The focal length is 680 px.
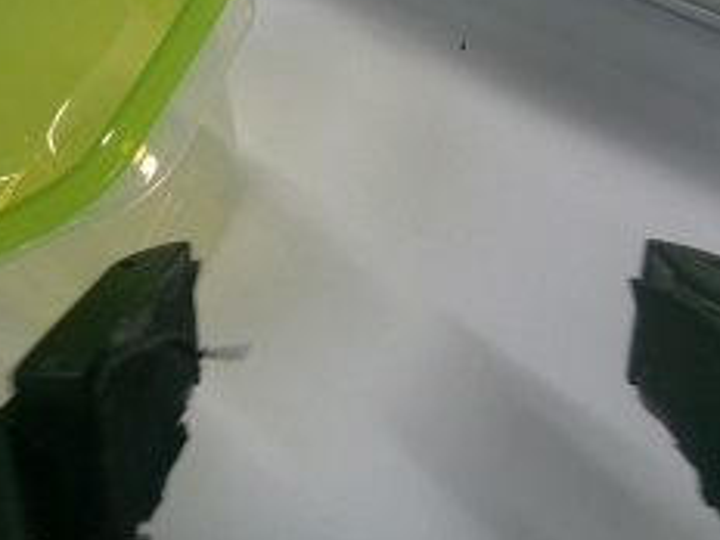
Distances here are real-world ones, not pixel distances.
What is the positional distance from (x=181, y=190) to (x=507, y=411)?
101mm

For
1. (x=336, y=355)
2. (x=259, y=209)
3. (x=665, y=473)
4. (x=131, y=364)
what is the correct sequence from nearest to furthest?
(x=131, y=364) → (x=665, y=473) → (x=336, y=355) → (x=259, y=209)

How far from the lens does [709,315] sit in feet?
0.255

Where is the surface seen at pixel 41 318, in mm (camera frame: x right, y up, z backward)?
(-79, -12, -168)

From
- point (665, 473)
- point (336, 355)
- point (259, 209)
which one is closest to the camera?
point (665, 473)

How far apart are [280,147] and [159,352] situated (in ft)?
0.364

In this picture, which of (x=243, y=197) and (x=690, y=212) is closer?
(x=690, y=212)

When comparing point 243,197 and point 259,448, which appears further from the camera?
point 243,197

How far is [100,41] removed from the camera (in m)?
0.131

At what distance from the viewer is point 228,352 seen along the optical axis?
0.155 m

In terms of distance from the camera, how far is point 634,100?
169 millimetres

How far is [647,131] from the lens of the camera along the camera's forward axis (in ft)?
0.539

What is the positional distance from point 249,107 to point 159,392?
0.127 m

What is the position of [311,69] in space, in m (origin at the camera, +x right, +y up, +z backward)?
(-0.014, 0.058, -0.192)

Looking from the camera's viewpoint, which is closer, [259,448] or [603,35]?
[259,448]

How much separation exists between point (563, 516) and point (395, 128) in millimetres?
101

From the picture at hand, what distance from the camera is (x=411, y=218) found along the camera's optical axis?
0.164 metres

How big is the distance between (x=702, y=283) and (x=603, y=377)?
0.200 ft

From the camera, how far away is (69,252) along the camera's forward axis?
17.6cm

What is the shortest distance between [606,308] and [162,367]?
0.330 ft

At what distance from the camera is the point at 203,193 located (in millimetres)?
178

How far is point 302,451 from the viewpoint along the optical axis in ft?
0.466

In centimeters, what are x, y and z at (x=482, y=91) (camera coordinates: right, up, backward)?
(3.3, 4.8, -17.8)
